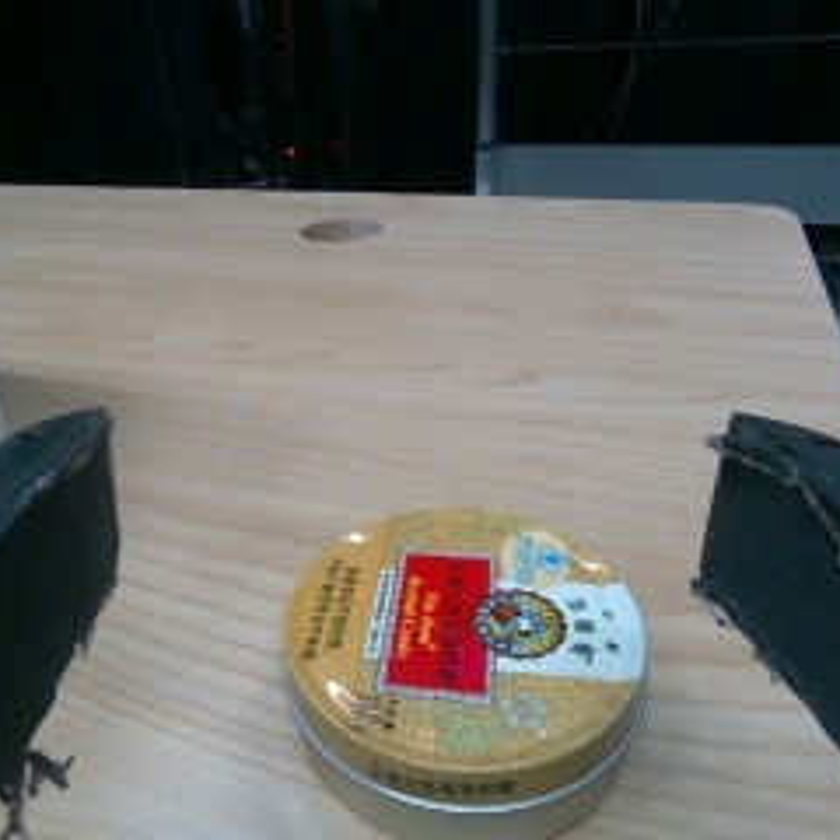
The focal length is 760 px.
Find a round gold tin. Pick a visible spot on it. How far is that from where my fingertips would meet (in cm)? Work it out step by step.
Where the fingertips would meet: pixel (395, 463), depth: about 11.2 cm
Round gold tin: pixel (467, 635), depth: about 14.7 cm
Forward = object depth - fingertip depth = 14.7 - 11.2 = 3.5 cm
Right of the fingertips: about 1.7 cm
Down from the fingertips: about 3.5 cm
Total distance = sqrt(forward^2 + right^2 + down^2) = sqrt(3.5^2 + 1.7^2 + 3.5^2) = 5.2 cm
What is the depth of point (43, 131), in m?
1.875
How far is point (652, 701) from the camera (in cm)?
16.0
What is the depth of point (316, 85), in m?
1.801
